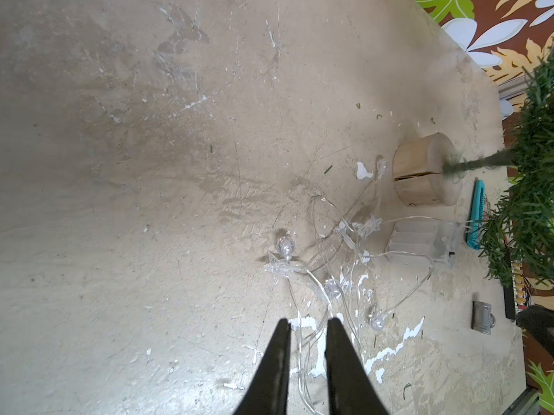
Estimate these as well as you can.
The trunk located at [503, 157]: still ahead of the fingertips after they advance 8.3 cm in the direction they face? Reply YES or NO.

YES

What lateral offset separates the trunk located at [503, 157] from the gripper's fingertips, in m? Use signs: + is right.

0.222

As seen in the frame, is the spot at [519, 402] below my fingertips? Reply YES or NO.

YES

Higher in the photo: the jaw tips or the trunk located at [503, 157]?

the trunk located at [503, 157]

